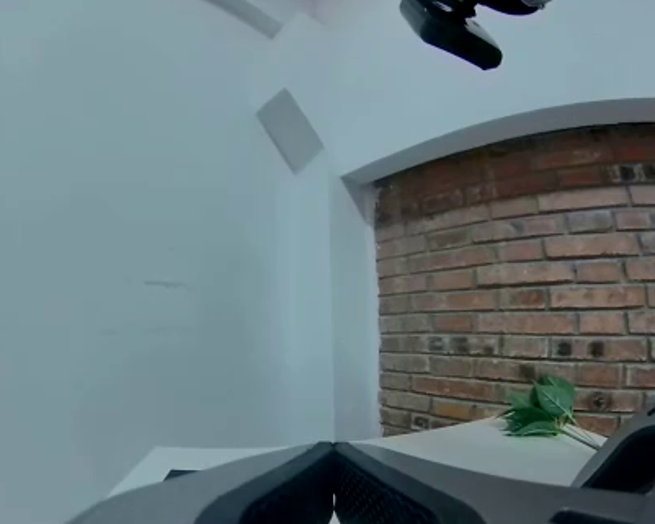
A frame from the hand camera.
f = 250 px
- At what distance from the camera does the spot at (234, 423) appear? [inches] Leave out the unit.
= 19.2
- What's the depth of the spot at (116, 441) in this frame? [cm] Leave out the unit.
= 30.0
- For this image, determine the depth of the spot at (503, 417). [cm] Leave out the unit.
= 33.9
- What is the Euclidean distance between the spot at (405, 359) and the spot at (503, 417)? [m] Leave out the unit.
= 0.335
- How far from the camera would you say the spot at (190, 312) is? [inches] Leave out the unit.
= 19.5
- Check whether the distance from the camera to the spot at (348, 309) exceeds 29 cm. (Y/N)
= Y
